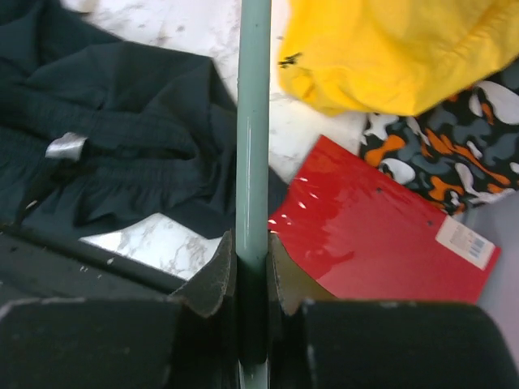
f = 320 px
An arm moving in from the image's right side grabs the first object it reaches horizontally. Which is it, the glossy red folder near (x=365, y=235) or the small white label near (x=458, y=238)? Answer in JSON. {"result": "the small white label"}
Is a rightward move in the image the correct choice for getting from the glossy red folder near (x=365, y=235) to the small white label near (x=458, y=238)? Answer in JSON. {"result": "yes"}
